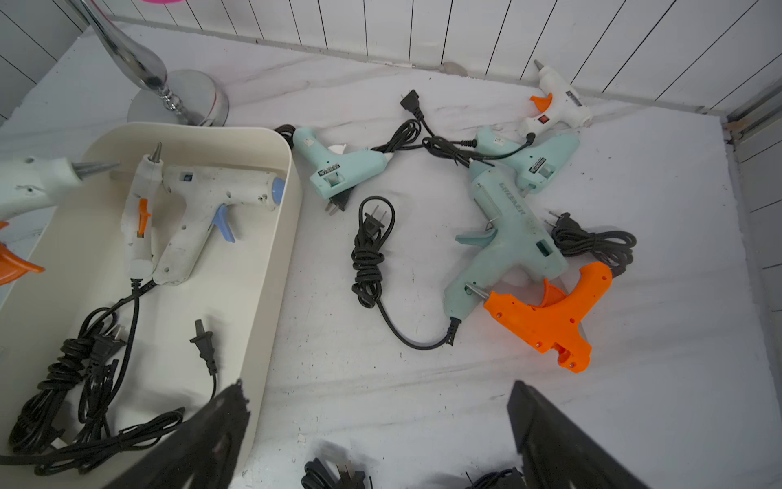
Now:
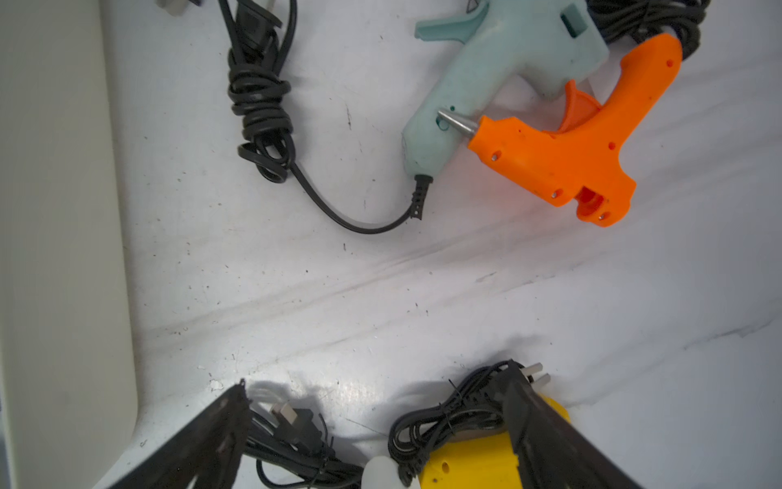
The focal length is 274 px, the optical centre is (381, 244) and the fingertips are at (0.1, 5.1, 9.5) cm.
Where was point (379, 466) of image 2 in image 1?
out of view
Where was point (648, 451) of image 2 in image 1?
out of view
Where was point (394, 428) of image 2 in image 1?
out of view
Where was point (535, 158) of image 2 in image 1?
[523, 320]
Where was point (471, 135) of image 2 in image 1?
[485, 299]
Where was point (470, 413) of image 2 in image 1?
out of view
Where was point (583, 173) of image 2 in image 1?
[554, 334]
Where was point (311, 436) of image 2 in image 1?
out of view
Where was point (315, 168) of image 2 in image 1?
[389, 302]
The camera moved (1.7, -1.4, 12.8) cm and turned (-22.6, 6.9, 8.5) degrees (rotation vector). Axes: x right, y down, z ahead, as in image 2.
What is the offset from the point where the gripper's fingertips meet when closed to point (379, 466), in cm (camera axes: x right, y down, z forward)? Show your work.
Match in image 1: out of view, so can't triangulate
Depth by eye ~ 16.9 cm
Right of the camera ~ -0.1 cm
Down from the camera ~ 12.8 cm
From the fingertips = (right, down, depth) - fingertips = (-0.1, 12.8, 16.9) - (0.1, 5.1, 9.5) = (-0.2, 7.7, 7.4) cm
Would closing now pinch that exact spot? no
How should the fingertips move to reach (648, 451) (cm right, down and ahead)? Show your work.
Match in image 1: out of view, so can't triangulate
Depth by eye ~ 21.1 cm
Right of the camera ~ 20.7 cm
Down from the camera ~ 14.9 cm
From the fingertips = (right, down, depth) - fingertips = (20.7, 14.9, 21.1) - (0.1, 5.1, 9.5) = (20.6, 9.8, 11.6) cm
Would closing now pinch that exact spot? no
